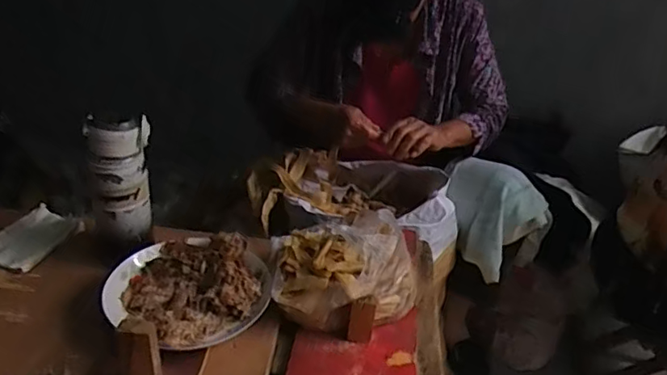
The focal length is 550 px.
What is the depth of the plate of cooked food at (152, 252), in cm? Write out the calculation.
Endpoints: (101, 306), (271, 278)
Physical size: about 23.6 cm
Size in the image = sqrt((271 - 101)^2 + (306 - 278)^2) = 172 px
Distance = focal length * physical size / size in the image = 550 * 23.6 / 172 = 75.5 cm
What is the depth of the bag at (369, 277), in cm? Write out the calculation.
Endpoints: (273, 270), (412, 270)
Physical size: about 20.2 cm
Size in the image = 412 - 273 = 139 px
Distance = focal length * physical size / size in the image = 550 * 20.2 / 139 = 79.9 cm
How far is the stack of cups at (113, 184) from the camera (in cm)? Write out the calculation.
Endpoints: (120, 121), (123, 240)
Physical size: about 16.9 cm
Size in the image = sqrt((123 - 120)^2 + (240 - 121)^2) = 119 px
Distance = focal length * physical size / size in the image = 550 * 16.9 / 119 = 78.1 cm
